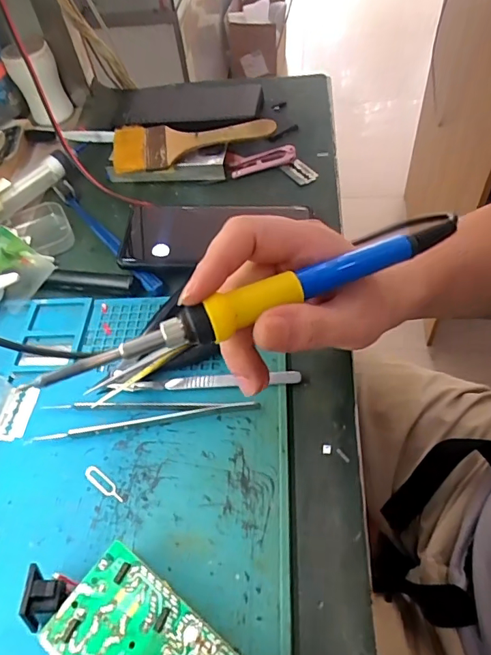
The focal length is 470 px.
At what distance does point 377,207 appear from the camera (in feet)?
5.148

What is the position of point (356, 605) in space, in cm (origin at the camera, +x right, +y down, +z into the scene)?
(5.9, 14.9, 26.1)

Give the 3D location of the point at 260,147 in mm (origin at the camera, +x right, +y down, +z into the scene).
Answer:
(16, -187, 481)

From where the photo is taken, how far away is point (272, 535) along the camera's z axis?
0.282 metres

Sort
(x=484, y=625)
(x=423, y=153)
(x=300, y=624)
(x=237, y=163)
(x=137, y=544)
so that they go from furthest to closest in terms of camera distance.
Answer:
(x=423, y=153)
(x=237, y=163)
(x=484, y=625)
(x=137, y=544)
(x=300, y=624)

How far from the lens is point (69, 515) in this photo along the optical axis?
0.981 feet

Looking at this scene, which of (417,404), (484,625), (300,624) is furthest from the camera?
(417,404)

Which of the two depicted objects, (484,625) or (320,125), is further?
(320,125)

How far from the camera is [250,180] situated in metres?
0.469

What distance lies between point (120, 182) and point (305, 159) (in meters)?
0.193

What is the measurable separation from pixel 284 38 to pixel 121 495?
230.9 cm

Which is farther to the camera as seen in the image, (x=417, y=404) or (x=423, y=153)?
(x=423, y=153)

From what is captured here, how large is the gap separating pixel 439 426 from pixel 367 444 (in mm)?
82

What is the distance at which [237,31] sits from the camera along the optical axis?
77.61 inches

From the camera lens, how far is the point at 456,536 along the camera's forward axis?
1.479 ft

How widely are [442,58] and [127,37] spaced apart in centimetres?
73.0

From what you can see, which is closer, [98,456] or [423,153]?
[98,456]

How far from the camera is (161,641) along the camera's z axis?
0.237m

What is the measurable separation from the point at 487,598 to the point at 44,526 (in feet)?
1.114

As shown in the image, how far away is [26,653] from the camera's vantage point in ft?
0.847

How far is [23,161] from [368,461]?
53.8 centimetres

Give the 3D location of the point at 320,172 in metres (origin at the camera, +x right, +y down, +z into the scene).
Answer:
(0.074, -0.152, 0.456)

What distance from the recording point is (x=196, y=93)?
55.6 cm
